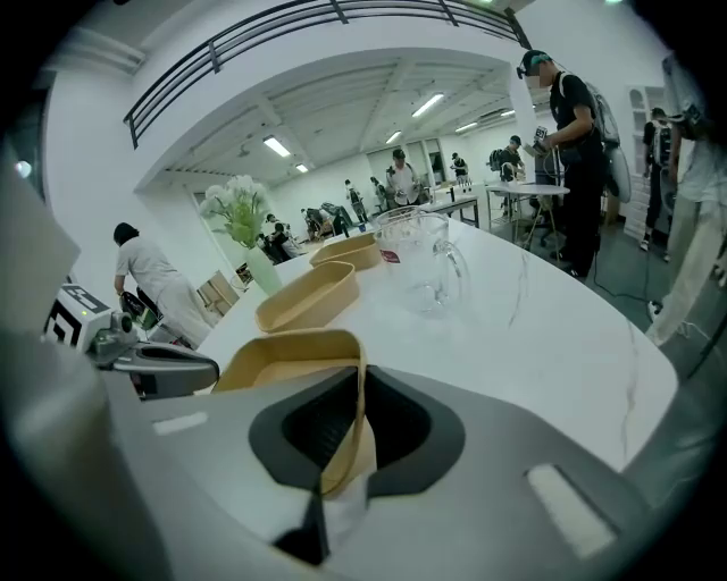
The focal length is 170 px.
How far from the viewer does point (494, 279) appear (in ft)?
0.674

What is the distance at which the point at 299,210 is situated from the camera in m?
5.196

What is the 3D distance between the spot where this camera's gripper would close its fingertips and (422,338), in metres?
0.096

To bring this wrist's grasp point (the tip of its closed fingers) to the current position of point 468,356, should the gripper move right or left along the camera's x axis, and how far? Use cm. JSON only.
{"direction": "right", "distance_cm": 10.2}

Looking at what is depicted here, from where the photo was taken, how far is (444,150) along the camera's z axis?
4.366 m

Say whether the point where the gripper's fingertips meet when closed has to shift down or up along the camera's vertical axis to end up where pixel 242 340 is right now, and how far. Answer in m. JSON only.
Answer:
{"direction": "down", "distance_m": 0.056}

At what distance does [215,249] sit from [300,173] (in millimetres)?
3602

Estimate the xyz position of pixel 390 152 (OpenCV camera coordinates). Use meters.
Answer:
(0.853, -4.251, 4.776)

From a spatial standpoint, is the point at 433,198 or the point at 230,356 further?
the point at 433,198

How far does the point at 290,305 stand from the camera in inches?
12.07

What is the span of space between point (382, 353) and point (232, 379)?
168mm

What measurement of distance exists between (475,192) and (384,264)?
5.230 metres

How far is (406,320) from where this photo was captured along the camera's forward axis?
0.669 ft

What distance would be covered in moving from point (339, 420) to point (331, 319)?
0.172 meters

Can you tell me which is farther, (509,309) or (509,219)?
(509,219)

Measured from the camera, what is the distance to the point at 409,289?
0.189m

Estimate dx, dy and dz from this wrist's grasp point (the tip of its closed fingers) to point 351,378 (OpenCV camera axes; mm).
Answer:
(0, 3, -14)

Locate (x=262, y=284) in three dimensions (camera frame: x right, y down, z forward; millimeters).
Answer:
(-238, 2, 372)

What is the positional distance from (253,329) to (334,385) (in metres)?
0.298

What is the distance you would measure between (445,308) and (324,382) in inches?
6.65

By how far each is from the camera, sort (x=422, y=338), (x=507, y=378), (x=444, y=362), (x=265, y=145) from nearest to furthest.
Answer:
(x=507, y=378) < (x=444, y=362) < (x=422, y=338) < (x=265, y=145)

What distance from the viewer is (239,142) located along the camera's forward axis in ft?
6.971

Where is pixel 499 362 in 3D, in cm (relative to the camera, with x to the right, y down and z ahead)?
(11.7, 6.9, 11.8)

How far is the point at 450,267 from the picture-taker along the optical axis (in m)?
0.267

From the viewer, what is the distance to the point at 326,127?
302.8 centimetres

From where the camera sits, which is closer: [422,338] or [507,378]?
[507,378]

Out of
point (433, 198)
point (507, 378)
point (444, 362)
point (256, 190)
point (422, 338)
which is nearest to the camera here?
point (507, 378)
